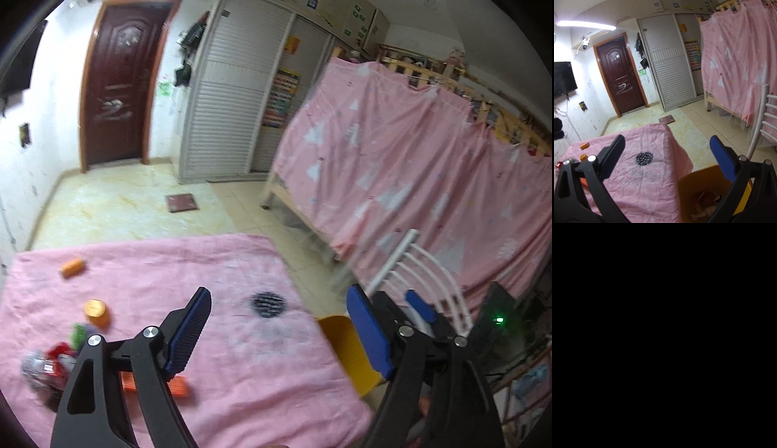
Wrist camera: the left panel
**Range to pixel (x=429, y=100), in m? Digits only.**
0.80

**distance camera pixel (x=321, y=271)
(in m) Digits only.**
1.55

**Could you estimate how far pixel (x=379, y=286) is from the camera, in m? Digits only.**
0.60

